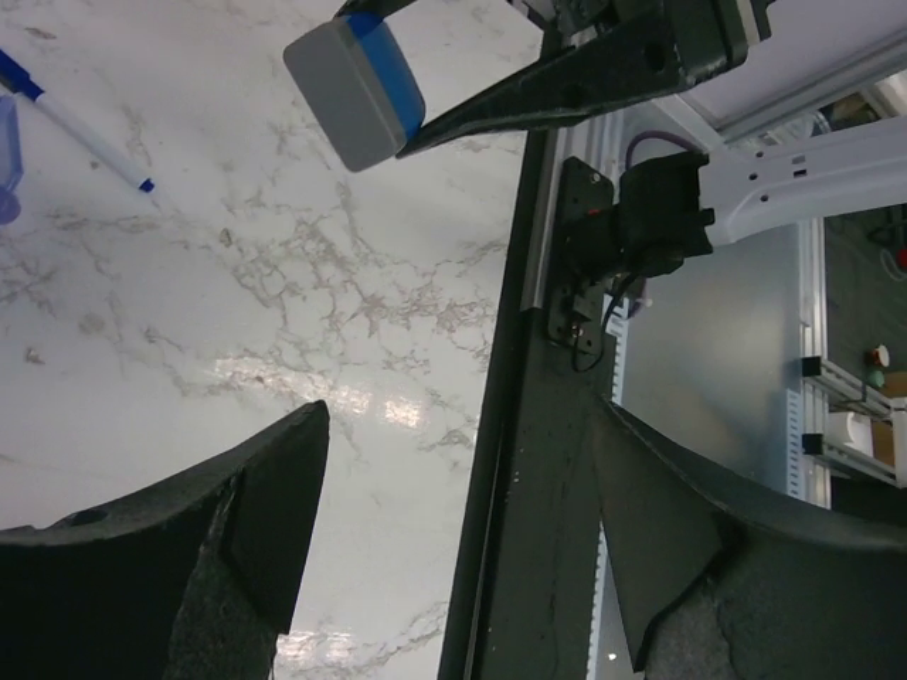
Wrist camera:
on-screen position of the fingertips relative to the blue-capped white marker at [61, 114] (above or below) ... below
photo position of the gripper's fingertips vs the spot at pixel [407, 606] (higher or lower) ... higher
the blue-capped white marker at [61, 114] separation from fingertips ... 32.5 cm
